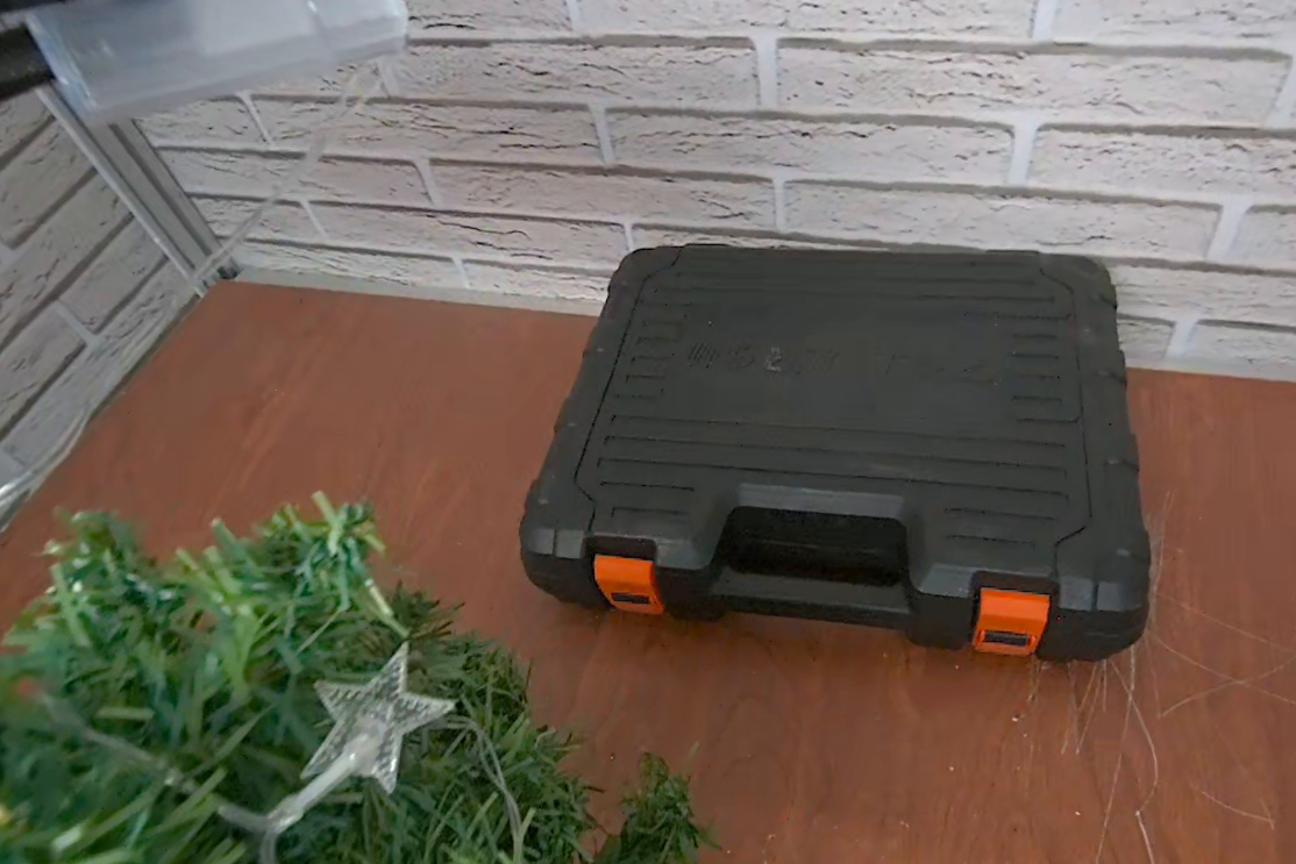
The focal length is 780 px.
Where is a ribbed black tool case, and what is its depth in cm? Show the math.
Position in the image: (844, 437)
Opposite edges: (564, 409), (1136, 464)
Size in pixels = √((1136 − 564)² + (464 − 409)²) = 575 px
Physical size ≈ 35.1 cm
Depth = focal length × physical size ÷ size in pixels = 780 × 35.1 ÷ 575 = 47.6 cm
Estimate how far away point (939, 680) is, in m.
0.465
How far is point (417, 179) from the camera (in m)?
0.637
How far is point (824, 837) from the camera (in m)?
0.424
